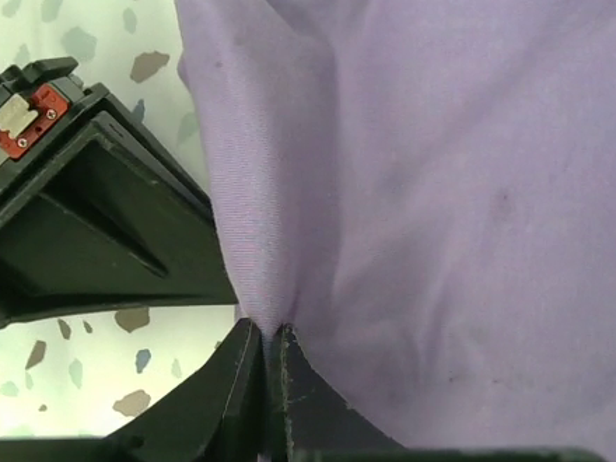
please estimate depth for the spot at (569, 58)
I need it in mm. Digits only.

182

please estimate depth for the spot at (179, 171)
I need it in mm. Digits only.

187

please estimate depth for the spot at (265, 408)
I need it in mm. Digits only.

86

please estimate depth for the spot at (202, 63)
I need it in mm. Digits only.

160

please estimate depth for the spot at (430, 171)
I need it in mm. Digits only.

195

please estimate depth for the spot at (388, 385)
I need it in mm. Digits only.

194

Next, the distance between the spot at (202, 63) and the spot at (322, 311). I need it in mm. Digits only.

91

